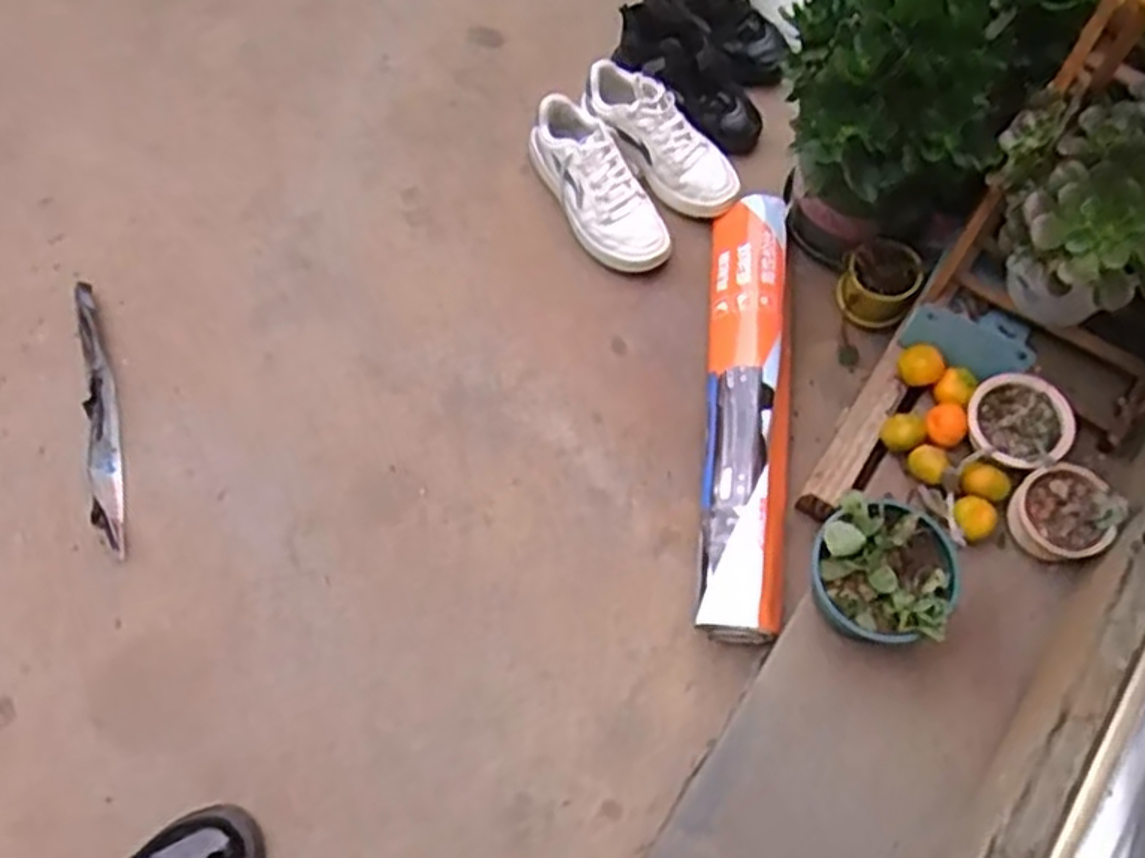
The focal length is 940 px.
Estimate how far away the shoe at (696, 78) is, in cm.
135.1
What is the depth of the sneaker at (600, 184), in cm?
131.6
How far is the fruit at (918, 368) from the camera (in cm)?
113.8
